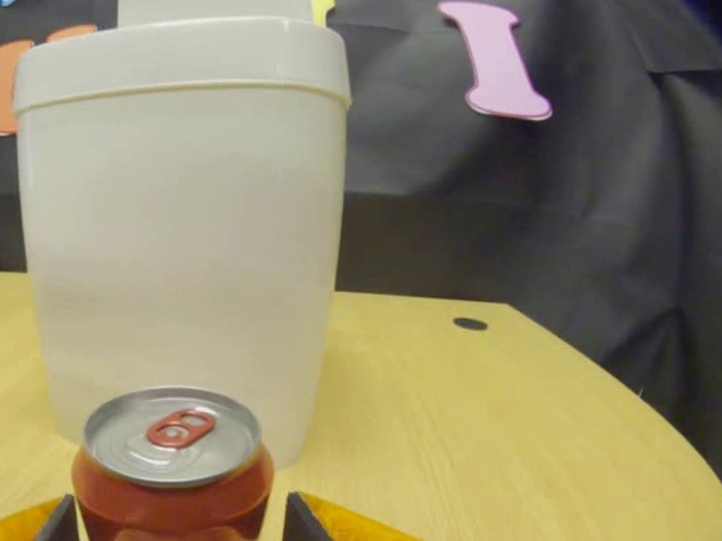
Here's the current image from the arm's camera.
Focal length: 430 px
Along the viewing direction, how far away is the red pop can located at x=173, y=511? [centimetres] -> 8.6 centimetres.
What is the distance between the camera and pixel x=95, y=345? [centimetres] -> 20.4 centimetres.
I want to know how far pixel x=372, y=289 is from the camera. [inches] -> 29.5 inches.
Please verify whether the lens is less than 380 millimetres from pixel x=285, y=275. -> Yes.
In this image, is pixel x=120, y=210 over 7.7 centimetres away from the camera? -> Yes.
